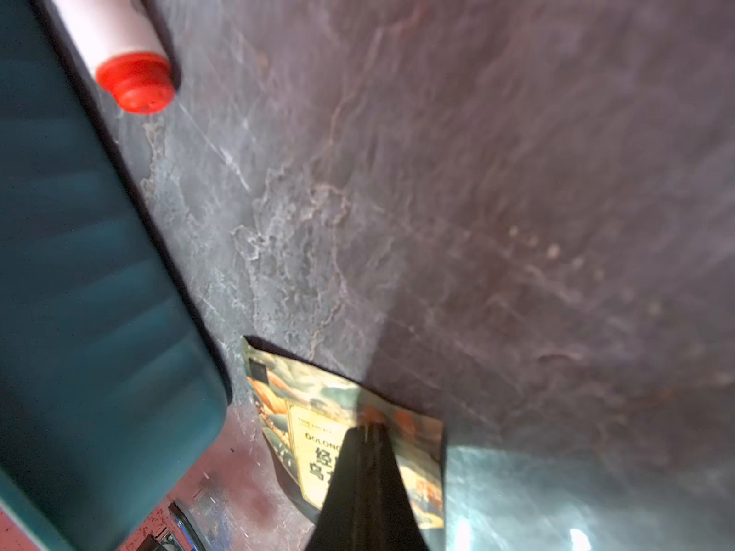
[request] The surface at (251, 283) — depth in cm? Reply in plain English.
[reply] The z-distance from the camera to the surface at (251, 283) is 10.0 centimetres.
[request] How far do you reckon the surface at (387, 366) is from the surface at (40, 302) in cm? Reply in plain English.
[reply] The 3D distance between the surface at (387, 366) and the surface at (40, 302) comes to 9.8 centimetres.
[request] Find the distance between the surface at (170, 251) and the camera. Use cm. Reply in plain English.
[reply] As far as I can tell, the surface at (170, 251) is 12.1 centimetres from the camera.
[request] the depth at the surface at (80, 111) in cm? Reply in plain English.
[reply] From where the picture was taken, the surface at (80, 111) is about 10.0 centimetres away.
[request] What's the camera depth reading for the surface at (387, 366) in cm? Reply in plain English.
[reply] Seen from the camera, the surface at (387, 366) lies at a depth of 8.2 centimetres.
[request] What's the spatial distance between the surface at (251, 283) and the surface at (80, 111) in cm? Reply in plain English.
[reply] The real-world distance between the surface at (251, 283) and the surface at (80, 111) is approximately 7.8 centimetres.
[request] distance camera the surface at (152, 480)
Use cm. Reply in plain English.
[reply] The camera depth at the surface at (152, 480) is 10.9 centimetres.
